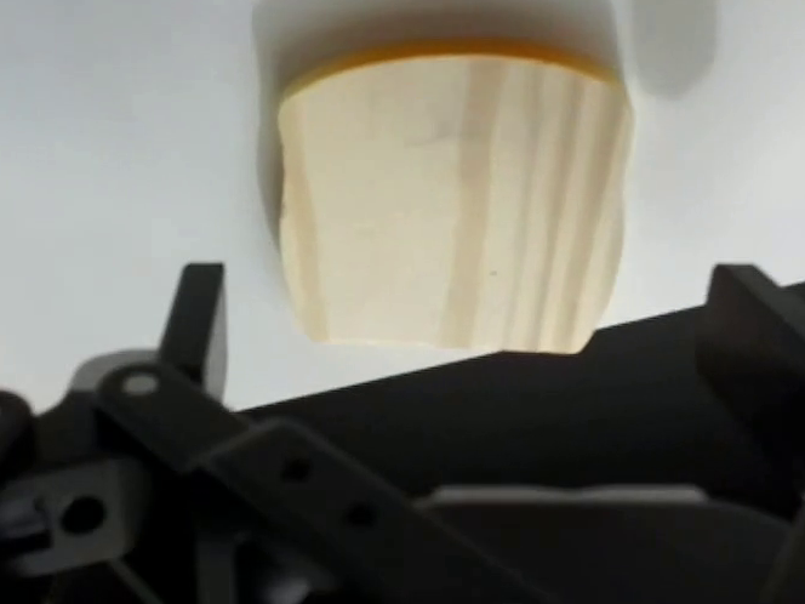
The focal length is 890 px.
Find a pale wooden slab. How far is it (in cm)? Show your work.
Position in the image: (451, 146)
Edges: (284, 190), (621, 200)
Size in pixels = √((621 - 284)² + (200 - 190)²) = 337 px
Actual size ≈ 6.4 cm
Distance = focal length × actual size / size in pixels = 890 × 6.4 / 337 = 16.9 cm
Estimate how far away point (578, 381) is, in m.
0.21
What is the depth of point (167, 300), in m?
0.20
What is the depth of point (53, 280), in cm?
19.9
